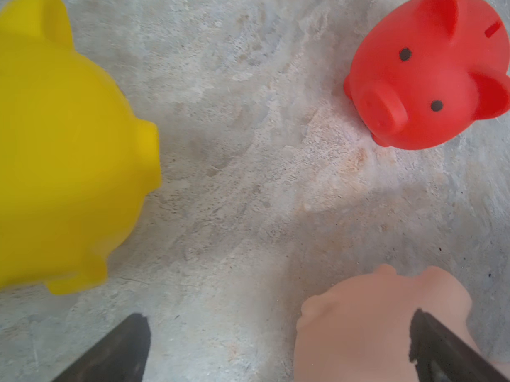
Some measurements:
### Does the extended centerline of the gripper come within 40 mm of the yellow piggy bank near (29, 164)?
No

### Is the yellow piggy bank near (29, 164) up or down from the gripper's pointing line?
Up.

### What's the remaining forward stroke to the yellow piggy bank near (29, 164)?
About 1.8 cm.

